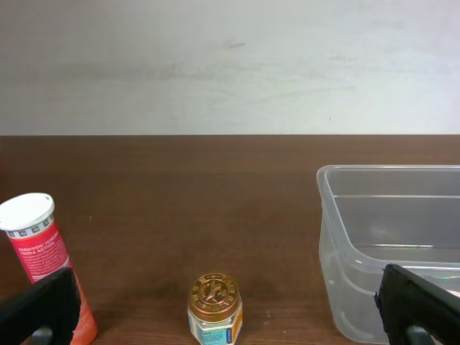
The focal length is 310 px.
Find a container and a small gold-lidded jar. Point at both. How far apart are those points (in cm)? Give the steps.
Container: at (438, 219), depth ≈ 31.5 cm
Small gold-lidded jar: at (215, 300), depth ≈ 23.7 cm
Offset in the image plane ≈ 22.9 cm
Depth offset = 31.5 − 23.7 = 7.8 cm
Total distance = √(offset in the image plane² + depth offset²) = √(22.9² + 7.8²) = 24.2 cm
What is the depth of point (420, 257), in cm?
32.9
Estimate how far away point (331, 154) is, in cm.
55.6
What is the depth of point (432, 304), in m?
0.071
